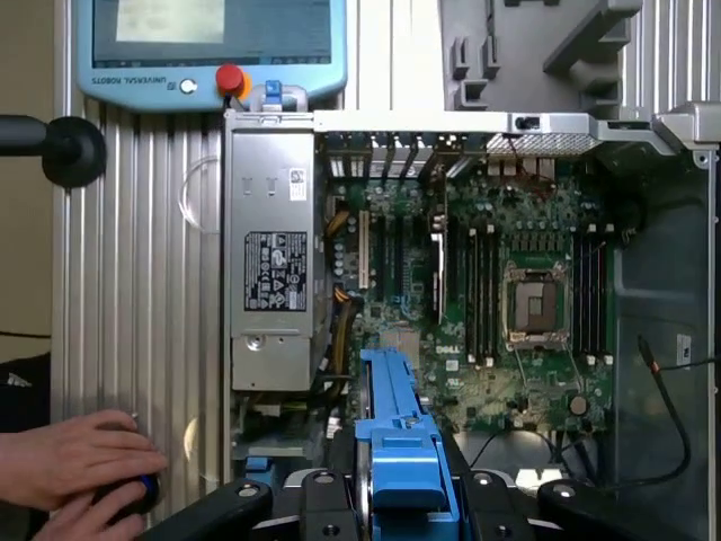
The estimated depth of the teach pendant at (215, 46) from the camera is 48.8 cm.
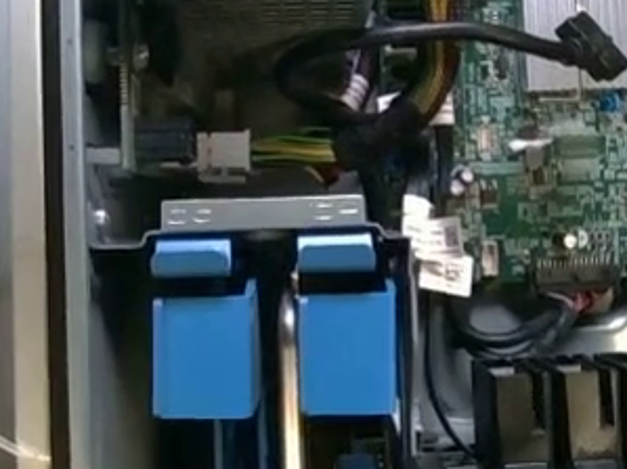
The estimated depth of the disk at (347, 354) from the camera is 18.3 cm.
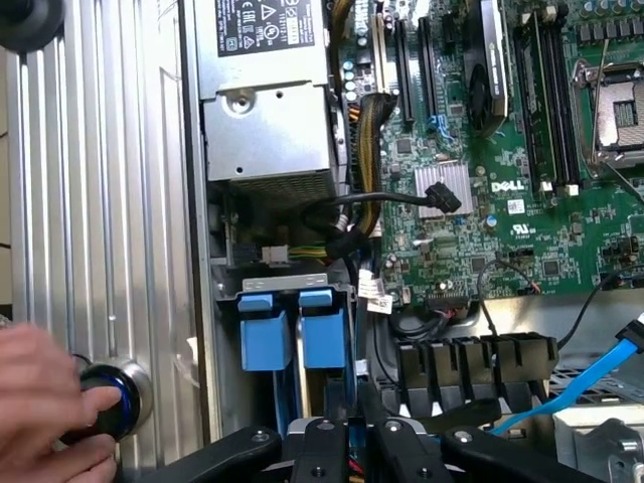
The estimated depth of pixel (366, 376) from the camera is 25.4 cm.
